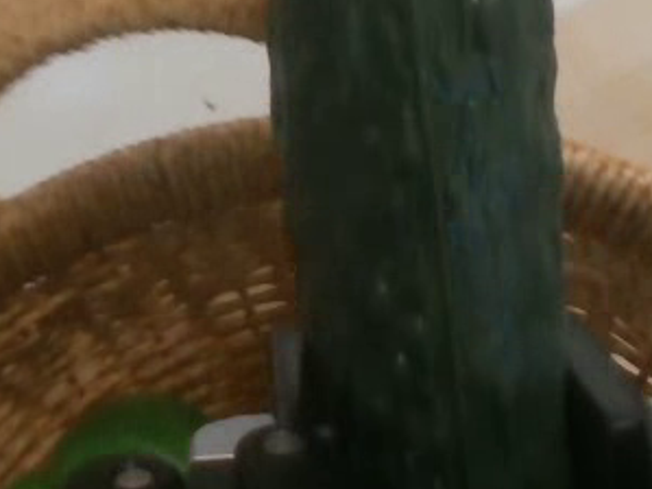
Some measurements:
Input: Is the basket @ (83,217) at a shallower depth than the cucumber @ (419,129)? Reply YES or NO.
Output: NO
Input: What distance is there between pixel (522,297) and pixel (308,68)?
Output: 3.5 centimeters
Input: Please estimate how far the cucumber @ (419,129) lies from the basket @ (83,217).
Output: 13.5 centimeters
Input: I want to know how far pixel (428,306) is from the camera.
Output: 14.7 centimeters
